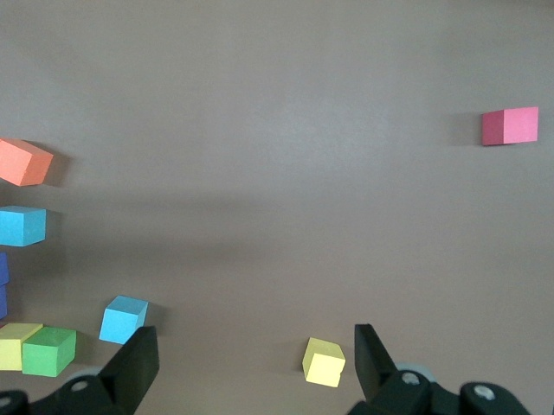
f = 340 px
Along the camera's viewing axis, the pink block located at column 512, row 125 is 0.578 m out.
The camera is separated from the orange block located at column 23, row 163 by 0.549 m.
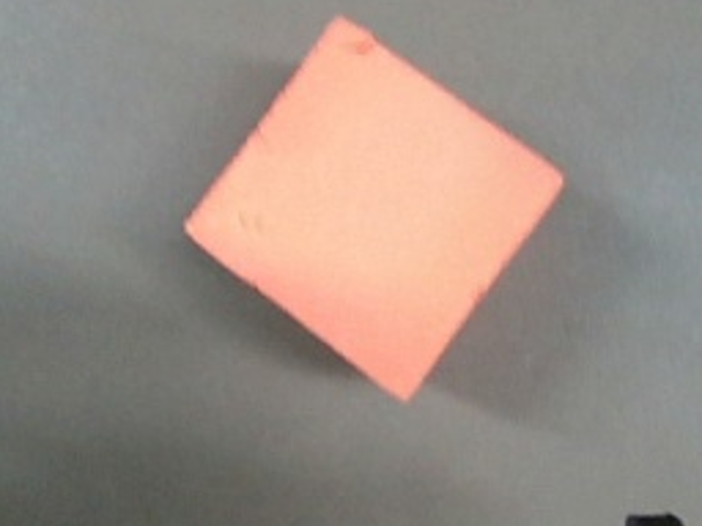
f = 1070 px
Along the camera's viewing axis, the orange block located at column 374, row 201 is 0.235 m out.
